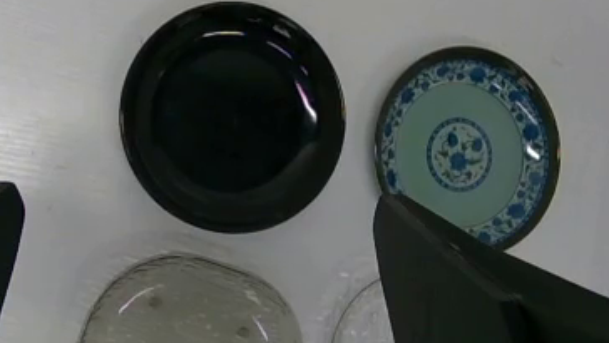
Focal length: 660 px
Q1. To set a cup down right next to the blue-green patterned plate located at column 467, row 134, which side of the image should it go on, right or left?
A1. right

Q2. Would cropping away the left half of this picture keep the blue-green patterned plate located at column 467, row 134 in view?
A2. yes

